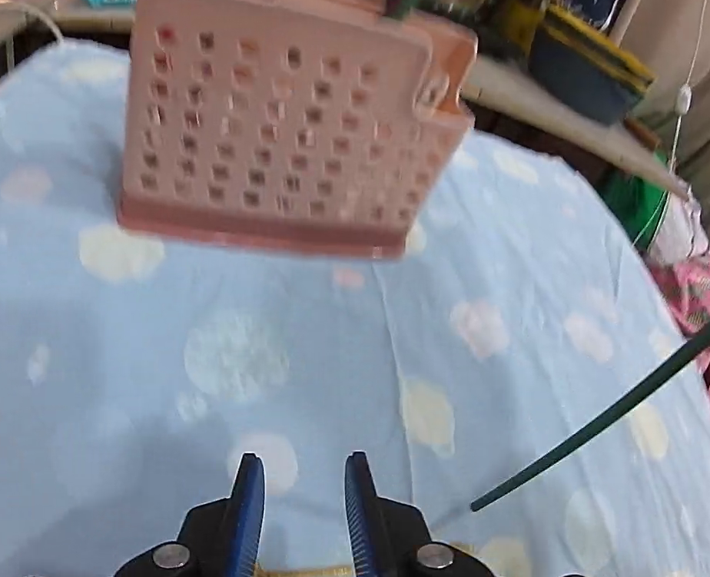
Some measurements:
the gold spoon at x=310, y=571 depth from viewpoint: 16.6 cm
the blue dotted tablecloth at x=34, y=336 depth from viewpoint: 18.6 cm
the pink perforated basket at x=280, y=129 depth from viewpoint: 22.5 cm
